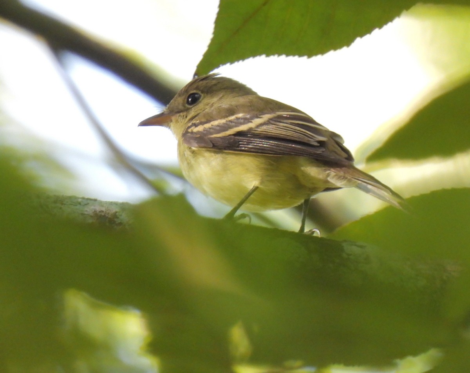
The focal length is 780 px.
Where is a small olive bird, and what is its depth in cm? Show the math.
Position in the image: (257, 149)
Edges: (146, 119), (402, 203)
Size in pixels = √((402 - 146)² + (203 - 119)²) = 269 px
True size ≈ 12.9 cm
Distance from the camera = focal length · true size / size in pixels = 780 · 12.9 / 269 = 37.4 cm
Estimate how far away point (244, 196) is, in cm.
37.1
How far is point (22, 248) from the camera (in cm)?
16.6
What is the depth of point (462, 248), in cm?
17.7
